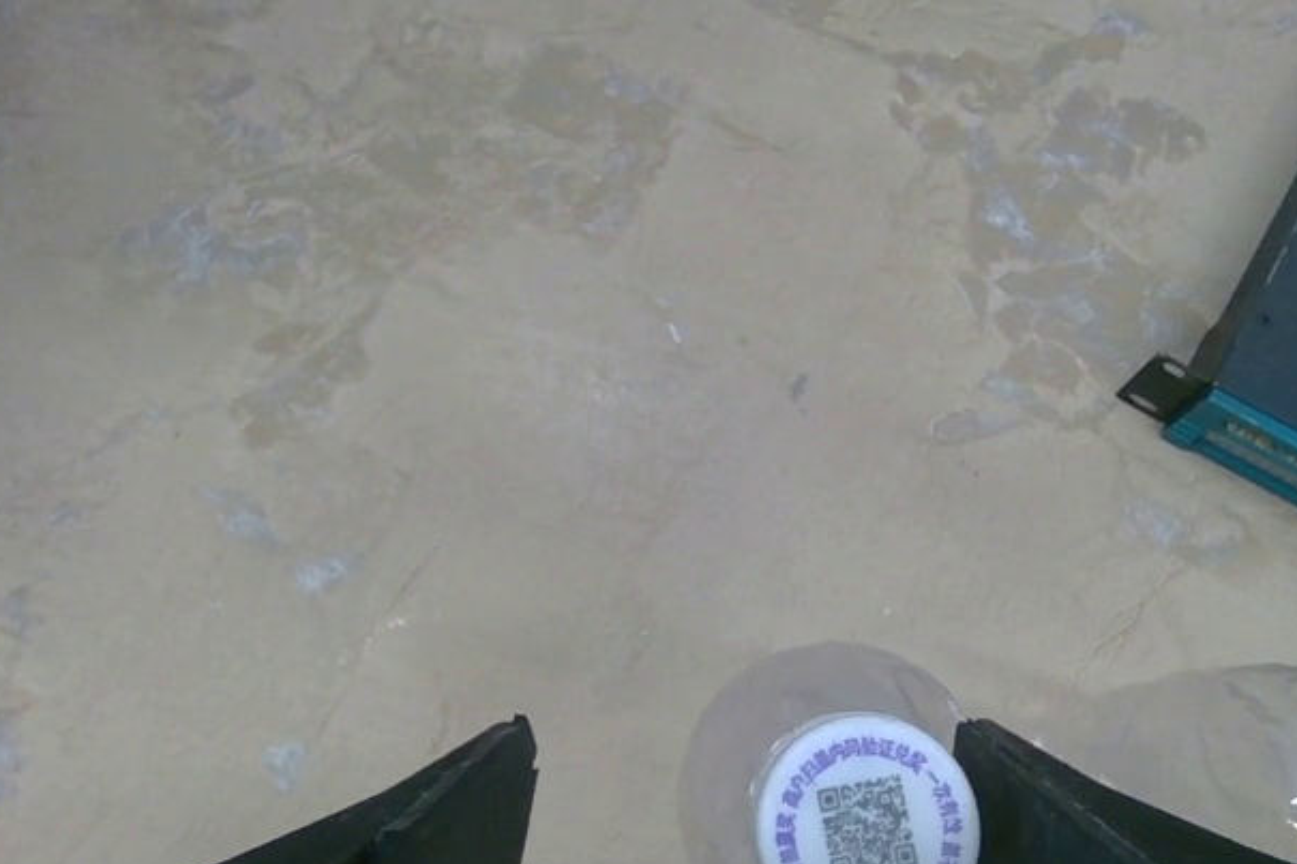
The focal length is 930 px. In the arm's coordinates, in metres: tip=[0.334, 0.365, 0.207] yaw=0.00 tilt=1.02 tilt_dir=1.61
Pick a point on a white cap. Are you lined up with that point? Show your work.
White cap: at (865, 805)
Going straight down, the gripper lands at: (779, 780)
Gap right in the image ≈ 0.017 m
Gap up in the image ≈ -0.008 m
Image right, in the arm's axes = (cos(yaw), sin(yaw)) = (cos(0.00), sin(0.00)) = (1.000, 0.000)
Image up, in the arm's axes = (-sin(yaw), cos(yaw)) = (0.000, 1.000)
Move = gap right · image right + gap up · image up = 0.017 · (1.000, 0.000) + (-0.008) · (0.000, 1.000) = (0.017, -0.008) m
Goal = tip + move = (0.334, 0.365) + (0.017, -0.008) = (0.351, 0.357) m
Length of the move = √(0.017² + (-0.008)²) = 0.019 m
Lined up (within 0.02 m)? 0.019 < 0.02, so yes
